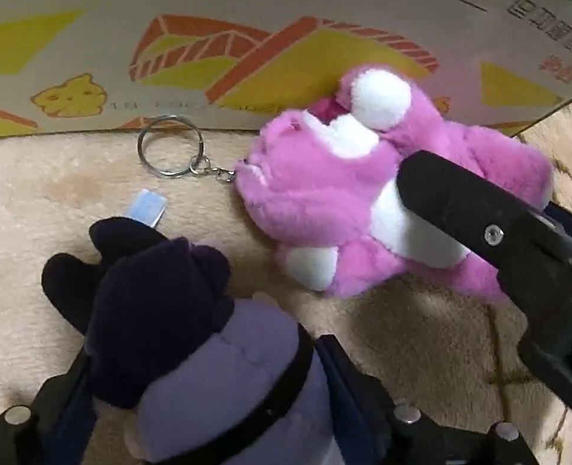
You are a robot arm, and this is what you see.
[request] What depth would a depth sensor at the camera report for the small blue-white tag in centimeters? Leave out the unit.
[reply] 12.3
[request] Can the camera see the purple plush right now?
[reply] yep
